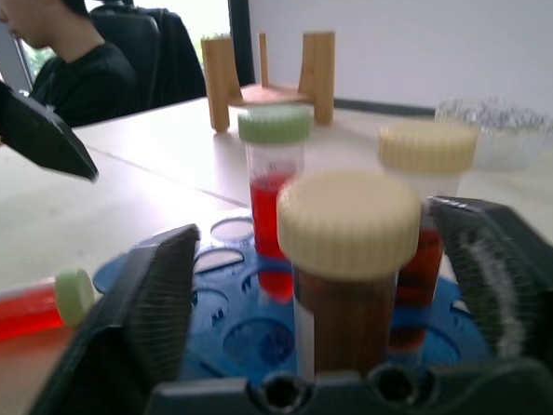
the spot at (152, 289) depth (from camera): 7 cm
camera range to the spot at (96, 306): 6 cm
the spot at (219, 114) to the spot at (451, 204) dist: 53 cm
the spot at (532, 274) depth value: 6 cm
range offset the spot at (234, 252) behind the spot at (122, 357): 13 cm
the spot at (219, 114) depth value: 58 cm
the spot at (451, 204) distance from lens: 9 cm
